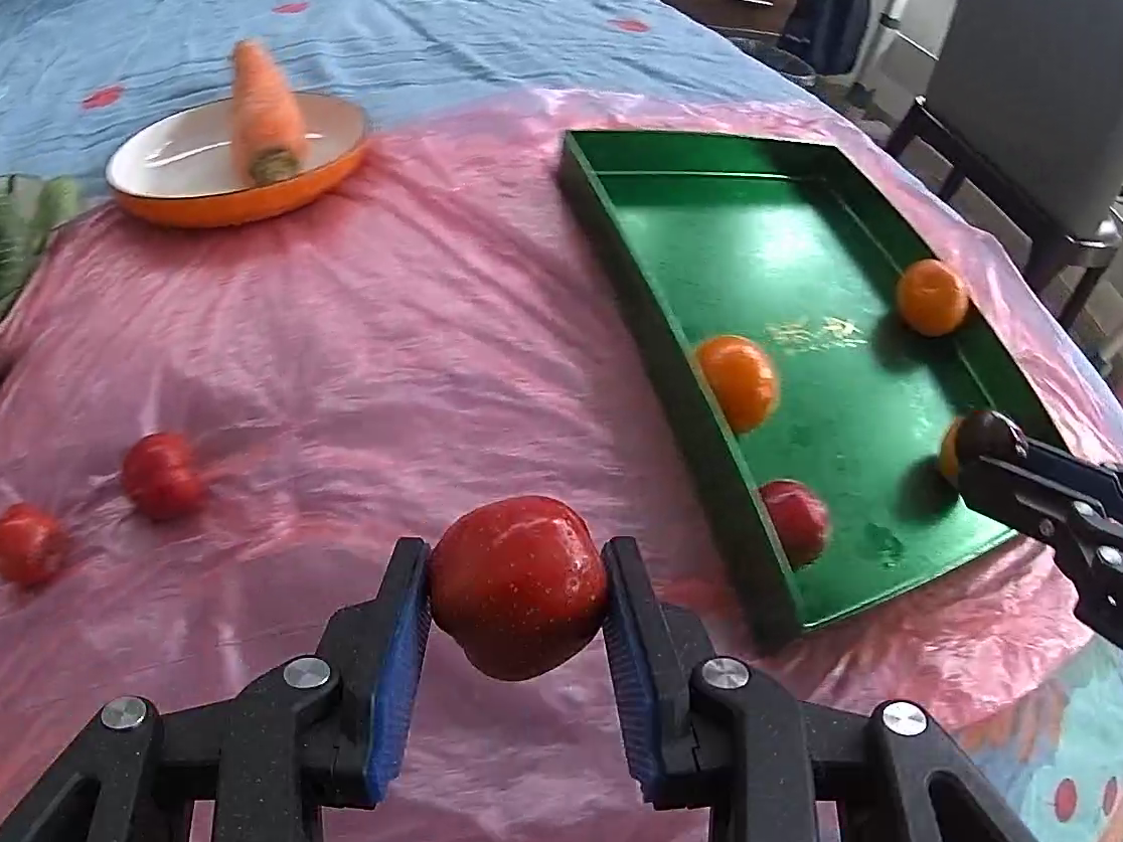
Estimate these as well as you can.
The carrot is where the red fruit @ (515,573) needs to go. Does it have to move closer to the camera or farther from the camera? farther
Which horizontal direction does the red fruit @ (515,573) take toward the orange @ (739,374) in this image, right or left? right
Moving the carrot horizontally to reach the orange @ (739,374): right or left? right
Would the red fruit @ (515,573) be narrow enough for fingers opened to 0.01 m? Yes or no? No
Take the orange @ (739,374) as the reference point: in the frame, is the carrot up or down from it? up
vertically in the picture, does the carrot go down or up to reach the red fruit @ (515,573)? down
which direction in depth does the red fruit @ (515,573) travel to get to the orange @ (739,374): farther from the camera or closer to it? farther
